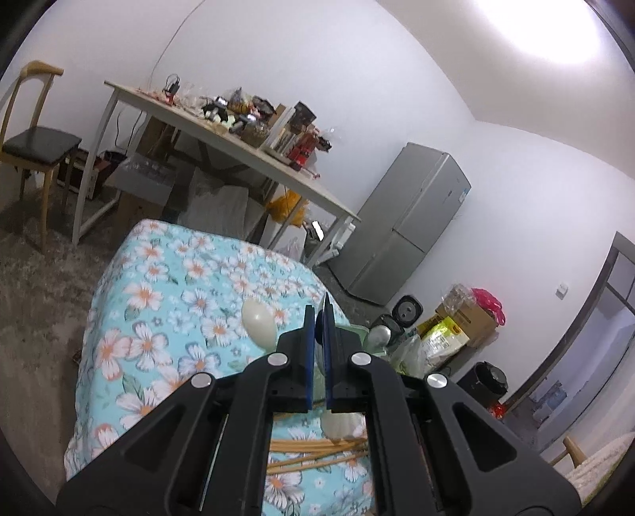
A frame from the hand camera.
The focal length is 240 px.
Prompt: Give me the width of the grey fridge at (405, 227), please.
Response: approximately 0.863m

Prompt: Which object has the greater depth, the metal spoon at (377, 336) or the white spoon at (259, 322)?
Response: the metal spoon

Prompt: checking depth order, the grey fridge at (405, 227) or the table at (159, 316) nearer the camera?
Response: the table

